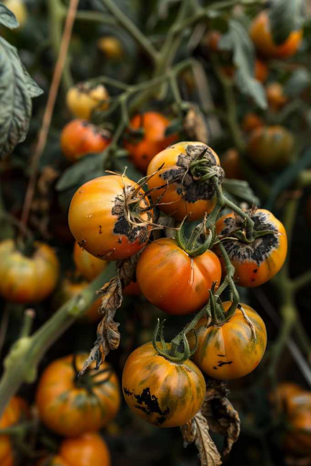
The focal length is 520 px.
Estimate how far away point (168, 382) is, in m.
0.343
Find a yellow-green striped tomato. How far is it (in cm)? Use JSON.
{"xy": [162, 387], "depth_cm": 34.2}
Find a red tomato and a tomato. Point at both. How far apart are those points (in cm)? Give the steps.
Red tomato: pixel (176, 277), depth: about 35.3 cm
Tomato: pixel (110, 218), depth: about 34.3 cm
Offset in the image plane: about 5.9 cm
Depth offset = 35.3 - 34.3 = 1.0 cm
Total distance = sqrt(offset in the image plane^2 + depth offset^2) = sqrt(5.9^2 + 1.0^2) = 6.0 cm
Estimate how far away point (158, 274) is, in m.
0.355
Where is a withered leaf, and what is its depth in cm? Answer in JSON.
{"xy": [221, 413], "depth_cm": 38.2}
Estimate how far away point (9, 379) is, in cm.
49.4
